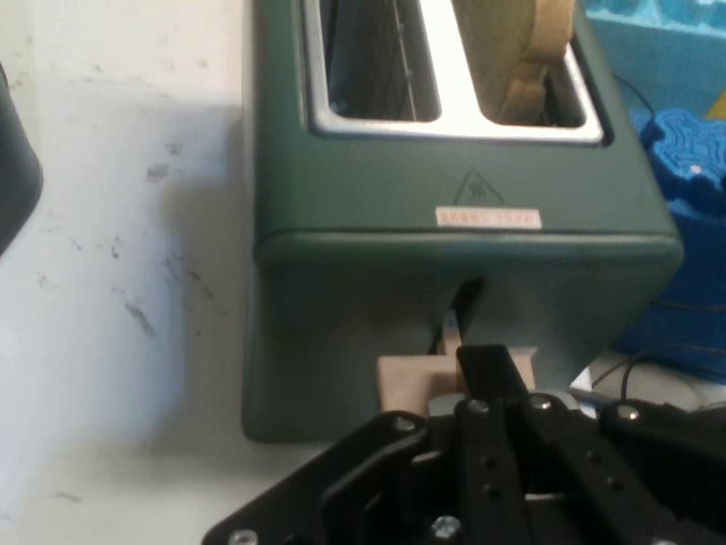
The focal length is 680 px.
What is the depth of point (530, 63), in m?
0.228
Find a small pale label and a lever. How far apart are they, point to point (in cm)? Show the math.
Small pale label: pixel (487, 217), depth ~ 19.0 cm
Lever: pixel (415, 385), depth ~ 18.0 cm
Gap across the image ~ 5.0 cm
Depth gap = 19.0 - 18.0 = 1.0 cm
Distance = sqrt(gap across the image**2 + depth gap**2) = sqrt(5.0**2 + 1.0**2) = 5.1 cm
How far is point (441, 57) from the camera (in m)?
0.227
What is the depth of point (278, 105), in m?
0.208
